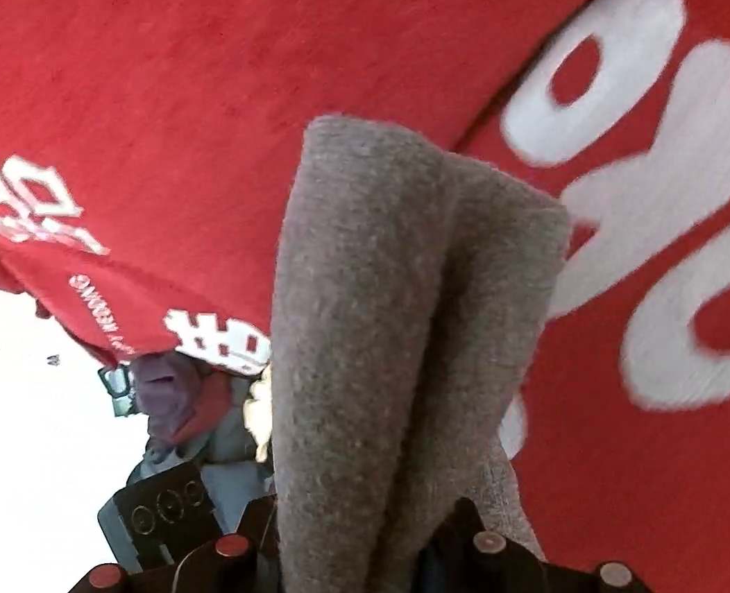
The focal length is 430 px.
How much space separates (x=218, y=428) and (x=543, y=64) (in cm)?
103.5

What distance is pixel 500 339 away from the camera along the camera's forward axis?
73mm

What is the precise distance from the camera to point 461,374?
7.4 cm

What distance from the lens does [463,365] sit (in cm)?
7.4

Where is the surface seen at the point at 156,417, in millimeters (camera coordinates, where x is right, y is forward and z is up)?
(-570, 1031, -317)

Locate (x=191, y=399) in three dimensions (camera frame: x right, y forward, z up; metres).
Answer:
(-0.431, 0.978, -0.246)

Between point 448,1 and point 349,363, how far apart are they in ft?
0.54

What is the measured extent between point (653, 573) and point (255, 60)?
1.001 ft

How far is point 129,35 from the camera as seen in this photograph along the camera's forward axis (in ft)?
0.52

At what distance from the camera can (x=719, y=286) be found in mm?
123

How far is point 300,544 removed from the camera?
6.7 cm

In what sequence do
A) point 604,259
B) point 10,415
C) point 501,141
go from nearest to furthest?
point 604,259 < point 501,141 < point 10,415

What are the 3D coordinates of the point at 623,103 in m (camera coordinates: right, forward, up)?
(0.121, 0.162, 0.096)

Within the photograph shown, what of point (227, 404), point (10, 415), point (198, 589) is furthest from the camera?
point (10, 415)

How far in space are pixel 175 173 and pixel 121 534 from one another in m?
0.24

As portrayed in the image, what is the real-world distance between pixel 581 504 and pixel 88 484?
326.5 centimetres

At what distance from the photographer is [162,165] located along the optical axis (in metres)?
0.27

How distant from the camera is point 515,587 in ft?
0.19

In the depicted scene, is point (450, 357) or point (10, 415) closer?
point (450, 357)

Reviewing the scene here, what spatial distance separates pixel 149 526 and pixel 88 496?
306.9cm

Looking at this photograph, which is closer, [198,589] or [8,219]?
[198,589]

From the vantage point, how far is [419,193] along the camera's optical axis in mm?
64
